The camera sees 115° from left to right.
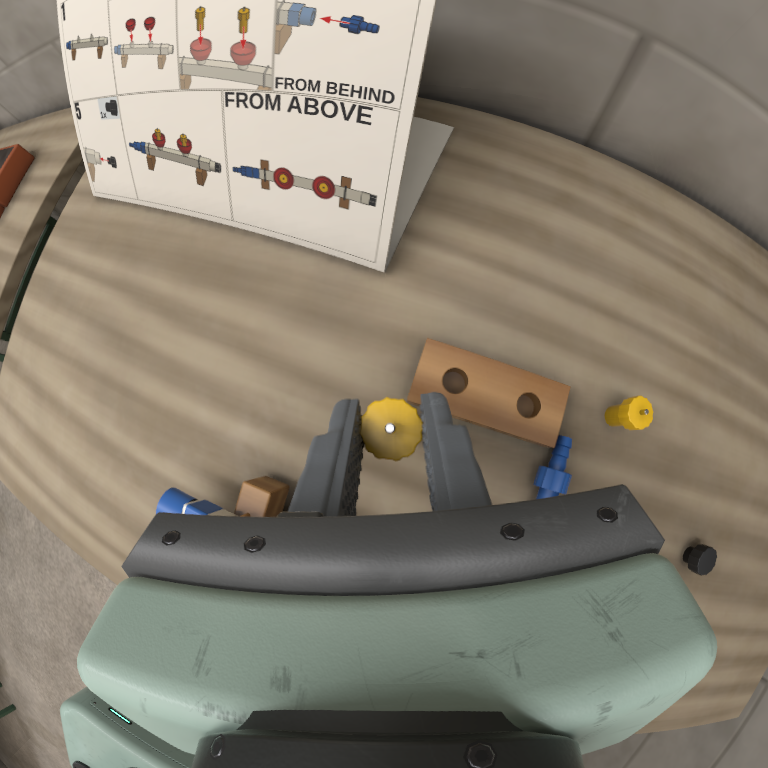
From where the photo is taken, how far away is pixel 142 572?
0.199 ft

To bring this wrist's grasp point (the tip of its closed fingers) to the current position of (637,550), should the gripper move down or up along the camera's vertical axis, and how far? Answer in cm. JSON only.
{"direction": "down", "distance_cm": 1.7}

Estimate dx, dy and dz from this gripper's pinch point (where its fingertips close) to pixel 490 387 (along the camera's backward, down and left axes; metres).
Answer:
(-0.115, -0.011, -0.076)

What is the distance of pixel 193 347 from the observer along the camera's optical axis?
0.323 metres

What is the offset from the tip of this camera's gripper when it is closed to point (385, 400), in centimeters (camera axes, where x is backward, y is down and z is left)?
(1.2, -0.7, 0.3)

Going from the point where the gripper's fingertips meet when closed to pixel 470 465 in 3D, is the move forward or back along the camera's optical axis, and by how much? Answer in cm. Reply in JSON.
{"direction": "back", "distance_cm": 5.5}

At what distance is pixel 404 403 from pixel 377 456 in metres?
0.024

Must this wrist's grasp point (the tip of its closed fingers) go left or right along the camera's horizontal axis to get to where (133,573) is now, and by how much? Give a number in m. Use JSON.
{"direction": "left", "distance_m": 0.056}

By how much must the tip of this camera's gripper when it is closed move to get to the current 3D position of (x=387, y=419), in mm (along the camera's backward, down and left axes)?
(13, 0, 2)

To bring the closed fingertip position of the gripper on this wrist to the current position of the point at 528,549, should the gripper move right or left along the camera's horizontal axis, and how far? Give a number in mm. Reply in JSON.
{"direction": "right", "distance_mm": 23}

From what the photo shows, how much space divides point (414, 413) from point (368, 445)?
22 mm

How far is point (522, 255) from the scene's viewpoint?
314 millimetres

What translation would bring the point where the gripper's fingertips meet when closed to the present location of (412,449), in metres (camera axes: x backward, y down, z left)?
(0.015, 0.012, -0.008)

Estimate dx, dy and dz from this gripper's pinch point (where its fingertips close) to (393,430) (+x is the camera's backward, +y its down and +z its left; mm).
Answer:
(22, 3, 0)

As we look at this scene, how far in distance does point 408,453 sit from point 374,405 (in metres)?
0.023

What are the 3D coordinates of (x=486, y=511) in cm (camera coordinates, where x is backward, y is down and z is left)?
(-7.2, 2.6, -2.1)

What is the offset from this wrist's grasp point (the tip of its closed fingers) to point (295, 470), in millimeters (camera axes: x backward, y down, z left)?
(-138, 57, 76)

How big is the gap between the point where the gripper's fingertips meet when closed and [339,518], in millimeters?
90

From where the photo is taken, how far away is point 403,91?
19.3cm

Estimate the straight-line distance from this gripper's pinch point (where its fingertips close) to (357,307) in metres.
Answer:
0.174
